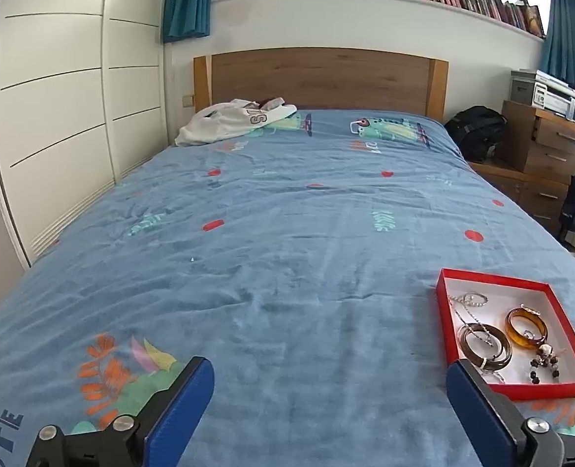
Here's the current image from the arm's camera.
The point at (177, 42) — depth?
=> ~166 centimeters.
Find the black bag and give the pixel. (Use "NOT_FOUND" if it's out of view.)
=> (479, 130)
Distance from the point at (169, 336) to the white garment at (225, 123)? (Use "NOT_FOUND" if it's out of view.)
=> ~128 centimeters.
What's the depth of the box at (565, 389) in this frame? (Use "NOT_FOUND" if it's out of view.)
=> ~20 centimeters.
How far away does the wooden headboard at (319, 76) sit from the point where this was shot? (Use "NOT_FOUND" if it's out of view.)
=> ~164 centimeters.
